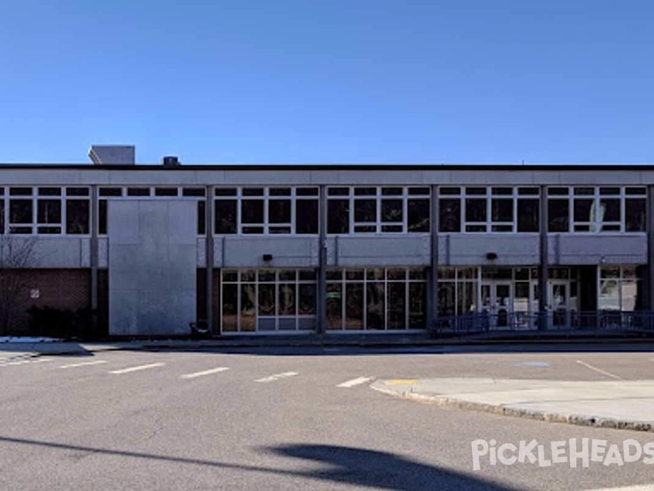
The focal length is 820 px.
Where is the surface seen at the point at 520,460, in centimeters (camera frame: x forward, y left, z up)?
(868, -203, -225)

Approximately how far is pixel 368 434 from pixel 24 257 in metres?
27.4

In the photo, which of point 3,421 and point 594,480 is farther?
point 3,421

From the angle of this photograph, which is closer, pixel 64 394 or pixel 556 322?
pixel 64 394

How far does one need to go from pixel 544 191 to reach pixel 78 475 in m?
31.4

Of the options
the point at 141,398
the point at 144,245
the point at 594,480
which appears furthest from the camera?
the point at 144,245

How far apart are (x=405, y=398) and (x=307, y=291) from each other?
22158 mm

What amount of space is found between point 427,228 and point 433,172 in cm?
243

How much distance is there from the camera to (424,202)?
1433 inches

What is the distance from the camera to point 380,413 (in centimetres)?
1227

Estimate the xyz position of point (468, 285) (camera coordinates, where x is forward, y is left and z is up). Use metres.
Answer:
(37.00, -6.34, -1.80)

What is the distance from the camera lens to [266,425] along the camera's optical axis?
36.1ft

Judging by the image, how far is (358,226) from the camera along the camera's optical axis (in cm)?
3616

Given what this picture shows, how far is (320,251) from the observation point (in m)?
35.6

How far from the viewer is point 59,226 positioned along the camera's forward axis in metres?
35.2

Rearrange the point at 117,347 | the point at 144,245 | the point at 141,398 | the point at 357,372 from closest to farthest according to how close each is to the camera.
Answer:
the point at 141,398, the point at 357,372, the point at 117,347, the point at 144,245

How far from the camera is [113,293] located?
3471cm

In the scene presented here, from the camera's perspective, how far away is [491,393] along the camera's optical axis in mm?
14037

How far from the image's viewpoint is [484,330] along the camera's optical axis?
115 feet

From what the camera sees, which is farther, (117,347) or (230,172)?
(230,172)

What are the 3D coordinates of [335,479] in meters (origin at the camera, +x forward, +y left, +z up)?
(7.73, -0.08, -2.19)

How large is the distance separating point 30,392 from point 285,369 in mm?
7478

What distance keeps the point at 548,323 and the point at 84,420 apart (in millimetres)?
28020
